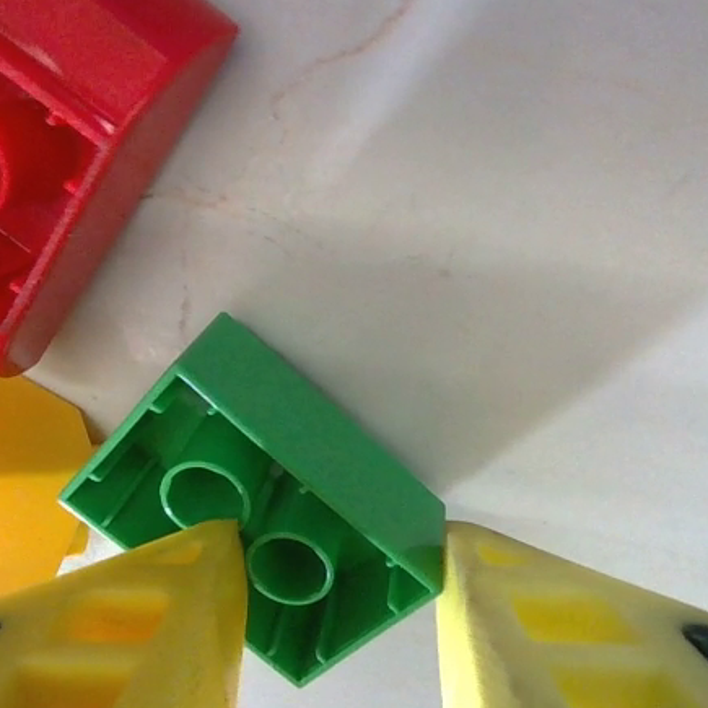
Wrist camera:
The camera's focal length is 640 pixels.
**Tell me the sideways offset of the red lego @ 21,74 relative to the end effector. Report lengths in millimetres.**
Left 36 millimetres

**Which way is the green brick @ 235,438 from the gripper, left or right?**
Left

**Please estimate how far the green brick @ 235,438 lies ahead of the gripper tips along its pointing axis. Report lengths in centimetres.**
0.6 centimetres

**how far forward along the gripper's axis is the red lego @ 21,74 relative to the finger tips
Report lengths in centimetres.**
0.6 centimetres

